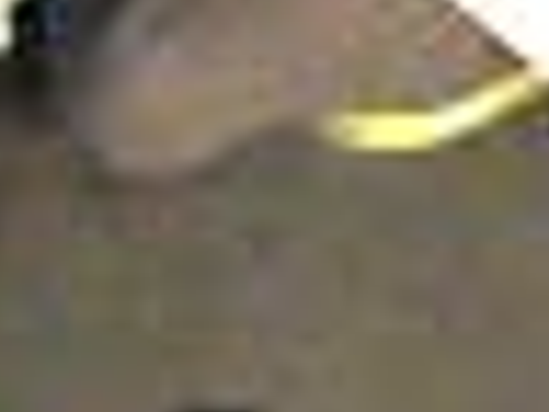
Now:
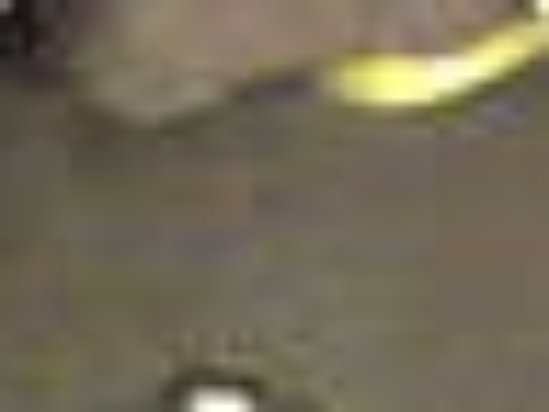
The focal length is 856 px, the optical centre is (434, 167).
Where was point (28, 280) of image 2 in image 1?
[29, 316]
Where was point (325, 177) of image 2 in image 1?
[323, 220]
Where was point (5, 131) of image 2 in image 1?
[9, 174]
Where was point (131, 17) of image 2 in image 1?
[133, 70]
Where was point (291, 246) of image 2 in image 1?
[290, 281]
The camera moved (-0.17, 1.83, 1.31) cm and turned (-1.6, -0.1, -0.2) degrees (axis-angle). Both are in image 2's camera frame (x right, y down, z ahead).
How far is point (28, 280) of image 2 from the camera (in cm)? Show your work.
Same point in image 1: (29, 316)
Lens distortion: too large to triangulate
Estimated depth ≈ 112.3 cm
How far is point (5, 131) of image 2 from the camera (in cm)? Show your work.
Same point in image 1: (9, 174)
Lens distortion: too large to triangulate
Estimated depth ≈ 102.6 cm
